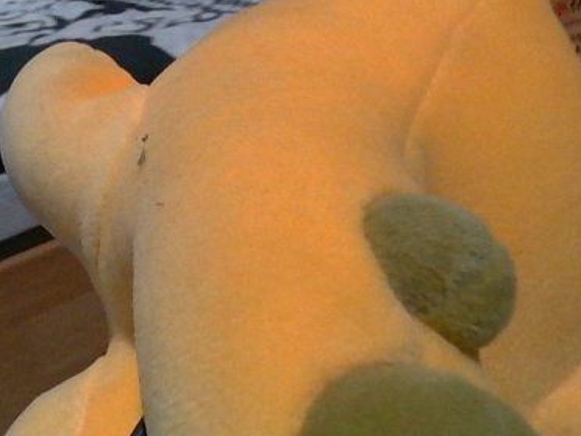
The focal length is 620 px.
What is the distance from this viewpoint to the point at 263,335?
64 mm

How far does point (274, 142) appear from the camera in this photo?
3.23 inches

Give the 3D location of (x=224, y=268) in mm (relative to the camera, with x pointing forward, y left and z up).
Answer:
(70, 8, -6)

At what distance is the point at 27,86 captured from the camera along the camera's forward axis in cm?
15.5

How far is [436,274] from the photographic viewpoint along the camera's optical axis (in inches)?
2.82

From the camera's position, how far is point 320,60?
110 mm

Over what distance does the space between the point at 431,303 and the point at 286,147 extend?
27 millimetres

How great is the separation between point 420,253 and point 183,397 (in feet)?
0.101

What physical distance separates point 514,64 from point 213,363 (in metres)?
0.101

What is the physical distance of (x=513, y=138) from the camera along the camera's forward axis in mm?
127

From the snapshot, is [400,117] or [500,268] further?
[400,117]

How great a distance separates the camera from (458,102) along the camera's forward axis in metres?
0.126

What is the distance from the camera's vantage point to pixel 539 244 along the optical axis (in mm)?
127

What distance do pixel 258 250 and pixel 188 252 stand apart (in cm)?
1.0

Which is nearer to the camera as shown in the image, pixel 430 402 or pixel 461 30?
pixel 430 402

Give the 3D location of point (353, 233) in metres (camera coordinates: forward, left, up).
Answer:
(0.073, -0.007, -0.002)

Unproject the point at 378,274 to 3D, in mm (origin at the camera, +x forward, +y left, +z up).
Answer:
(71, -10, -6)

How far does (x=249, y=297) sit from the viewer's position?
0.067m

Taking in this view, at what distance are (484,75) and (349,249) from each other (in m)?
0.075
